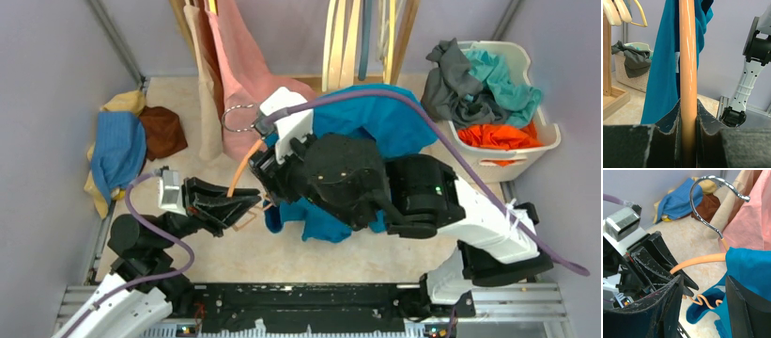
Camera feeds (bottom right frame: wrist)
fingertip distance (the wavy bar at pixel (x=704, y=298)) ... 0.12 m
